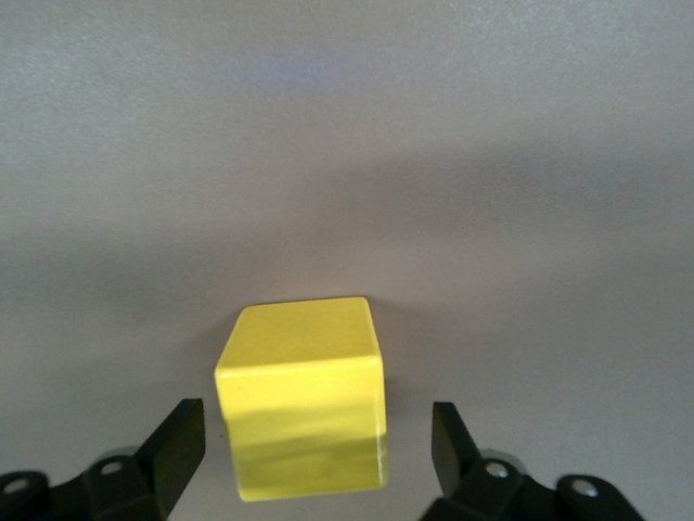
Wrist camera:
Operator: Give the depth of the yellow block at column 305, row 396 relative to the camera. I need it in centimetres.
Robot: 12.8 cm
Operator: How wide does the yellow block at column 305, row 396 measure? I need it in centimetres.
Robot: 5.1 cm
